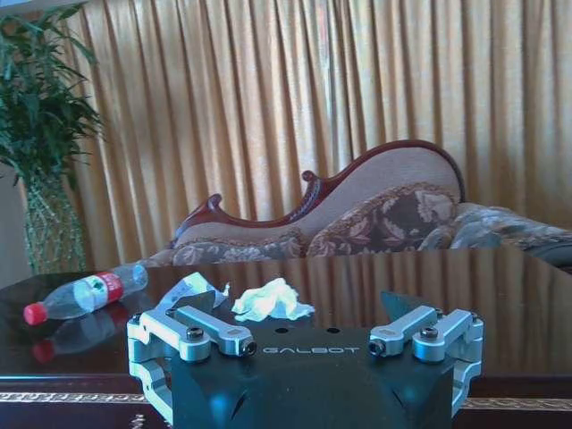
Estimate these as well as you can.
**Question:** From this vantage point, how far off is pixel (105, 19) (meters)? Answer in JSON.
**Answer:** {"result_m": 2.536}

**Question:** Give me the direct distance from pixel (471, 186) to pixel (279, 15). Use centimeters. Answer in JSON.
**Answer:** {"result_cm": 174.0}

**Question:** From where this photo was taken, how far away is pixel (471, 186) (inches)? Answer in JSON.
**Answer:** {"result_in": 92.5}

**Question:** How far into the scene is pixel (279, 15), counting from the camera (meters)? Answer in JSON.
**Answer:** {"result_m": 2.359}

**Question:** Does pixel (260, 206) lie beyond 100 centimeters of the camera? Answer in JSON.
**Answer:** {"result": true}

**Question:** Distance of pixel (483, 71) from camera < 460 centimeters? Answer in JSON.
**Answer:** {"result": true}

